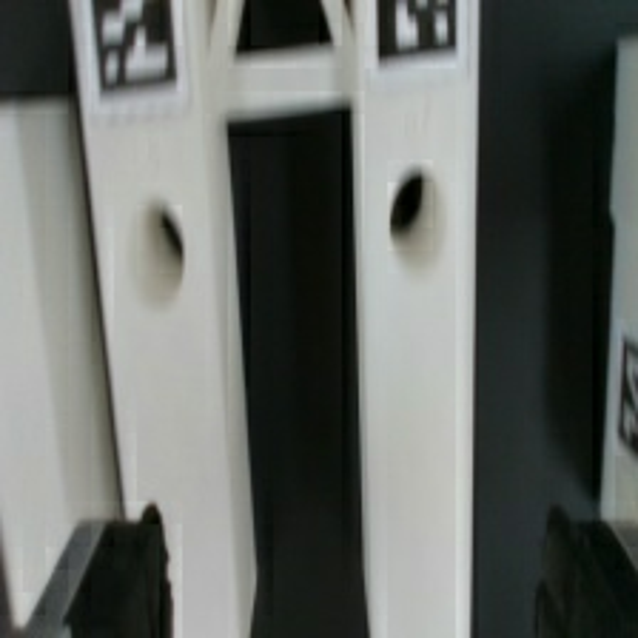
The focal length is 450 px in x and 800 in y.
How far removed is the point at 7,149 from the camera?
114mm

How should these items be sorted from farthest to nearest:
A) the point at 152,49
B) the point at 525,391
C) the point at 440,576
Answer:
the point at 525,391 → the point at 440,576 → the point at 152,49

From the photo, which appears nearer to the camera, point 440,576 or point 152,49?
point 152,49

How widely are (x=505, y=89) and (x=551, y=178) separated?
0.023 m

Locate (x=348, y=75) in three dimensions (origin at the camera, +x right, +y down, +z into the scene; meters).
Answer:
(0.007, -0.036, 0.121)

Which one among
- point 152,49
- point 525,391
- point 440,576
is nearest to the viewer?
point 152,49

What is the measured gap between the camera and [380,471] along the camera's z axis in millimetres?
128

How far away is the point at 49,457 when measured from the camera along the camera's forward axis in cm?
12.6

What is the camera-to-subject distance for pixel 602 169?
0.481ft

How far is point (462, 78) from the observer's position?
0.374ft

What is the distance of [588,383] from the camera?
0.517 feet

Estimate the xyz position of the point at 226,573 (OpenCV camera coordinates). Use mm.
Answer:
(-28, 43, 131)

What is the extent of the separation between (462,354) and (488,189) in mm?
40

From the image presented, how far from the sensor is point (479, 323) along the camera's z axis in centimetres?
15.4

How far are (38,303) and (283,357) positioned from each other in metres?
0.072

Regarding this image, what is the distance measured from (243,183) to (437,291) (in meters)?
0.065

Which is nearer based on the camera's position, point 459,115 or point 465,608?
point 459,115

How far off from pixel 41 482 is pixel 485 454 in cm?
14.2

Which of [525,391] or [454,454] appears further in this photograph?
[525,391]

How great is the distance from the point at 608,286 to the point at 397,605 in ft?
0.307

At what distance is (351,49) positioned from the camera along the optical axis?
120mm

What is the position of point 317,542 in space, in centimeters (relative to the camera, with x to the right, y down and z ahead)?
(-0.2, 4.7, 16.6)

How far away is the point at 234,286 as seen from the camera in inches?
5.72
